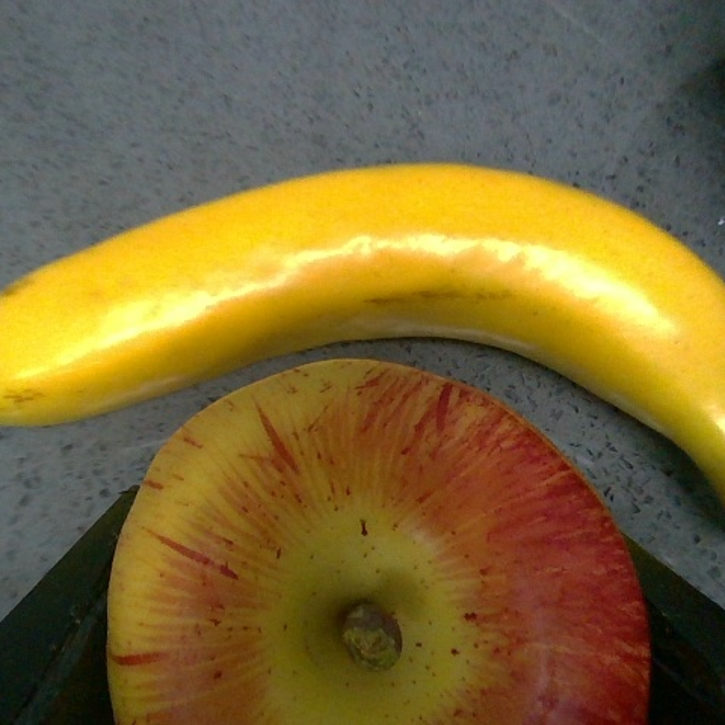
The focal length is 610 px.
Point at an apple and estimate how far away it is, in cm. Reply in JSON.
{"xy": [357, 544], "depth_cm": 6.5}
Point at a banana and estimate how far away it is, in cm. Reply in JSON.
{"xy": [517, 263], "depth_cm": 12.6}
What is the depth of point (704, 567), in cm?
13.4
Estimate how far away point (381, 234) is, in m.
0.129
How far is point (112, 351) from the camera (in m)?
0.132
